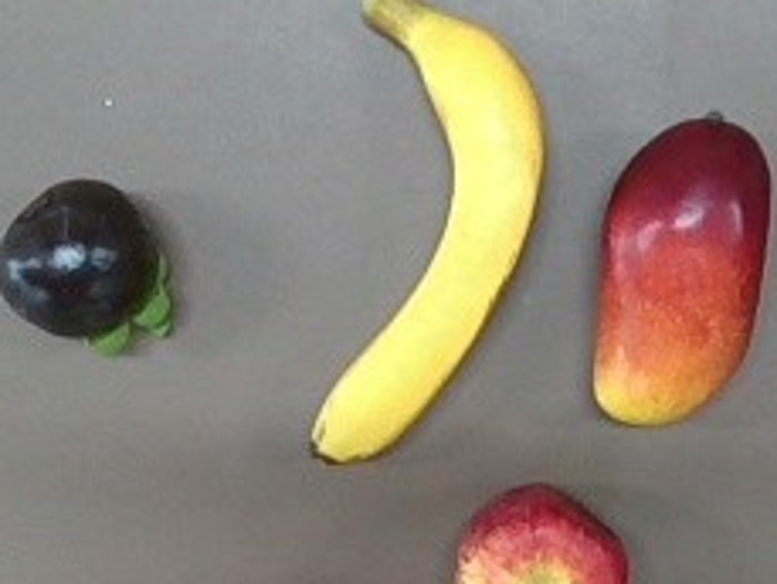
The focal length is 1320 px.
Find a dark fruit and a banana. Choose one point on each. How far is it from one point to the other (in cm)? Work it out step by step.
Dark fruit: pixel (79, 266), depth: about 50.1 cm
Banana: pixel (480, 89), depth: about 50.7 cm
Gap in the image plane: about 16.7 cm
Depth gap = 50.7 - 50.1 = 0.6 cm
Straight-line distance = sqrt(gap in the image plane^2 + depth gap^2) = sqrt(16.7^2 + 0.6^2) = 16.7 cm
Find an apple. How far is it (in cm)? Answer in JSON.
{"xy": [541, 572], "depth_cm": 50.9}
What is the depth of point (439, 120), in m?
0.537
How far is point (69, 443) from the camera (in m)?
0.568
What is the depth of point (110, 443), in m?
0.567
